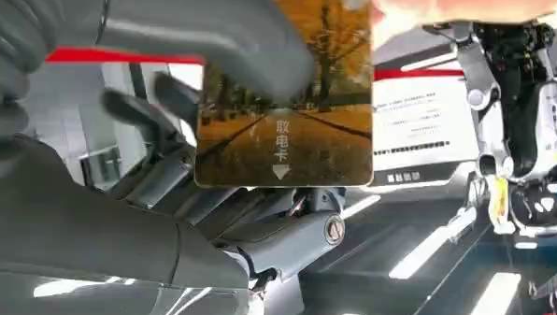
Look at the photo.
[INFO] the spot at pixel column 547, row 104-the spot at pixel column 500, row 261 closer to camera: The spot at pixel column 547, row 104
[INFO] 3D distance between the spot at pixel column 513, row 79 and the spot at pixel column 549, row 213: 0.55 meters
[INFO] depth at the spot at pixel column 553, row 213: 1.53 meters
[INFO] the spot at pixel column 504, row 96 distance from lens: 1.45 meters
